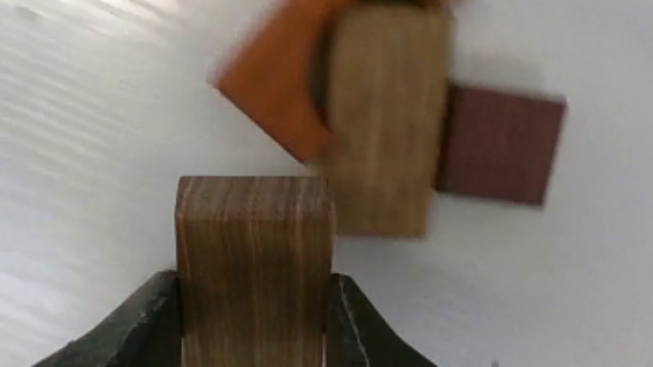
The physical width of the reddish-brown block at (498,151) comes out to 3cm.
The reddish-brown block at (498,151) lies at roughly 19cm from the camera.
